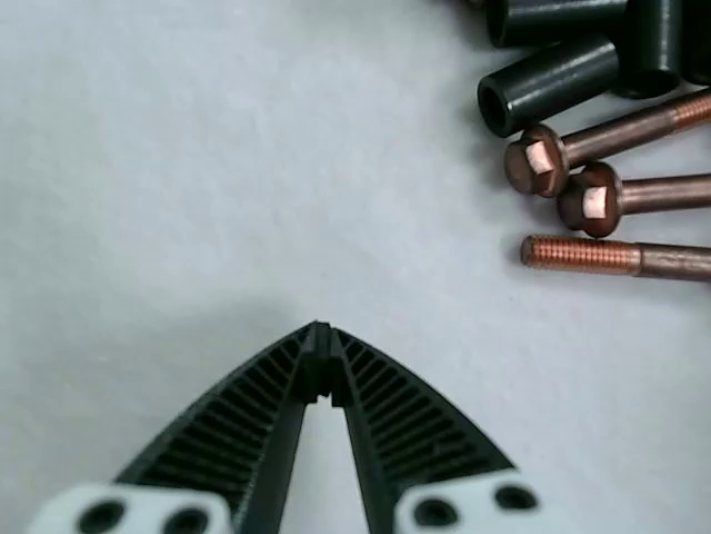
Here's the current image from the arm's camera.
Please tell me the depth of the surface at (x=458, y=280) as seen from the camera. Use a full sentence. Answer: The distance between the lens and the surface at (x=458, y=280) is 146 millimeters.
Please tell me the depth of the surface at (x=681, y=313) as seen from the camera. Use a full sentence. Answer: The distance between the lens and the surface at (x=681, y=313) is 146 millimeters.
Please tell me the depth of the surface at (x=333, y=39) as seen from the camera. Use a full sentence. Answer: The distance between the lens and the surface at (x=333, y=39) is 156 millimeters.
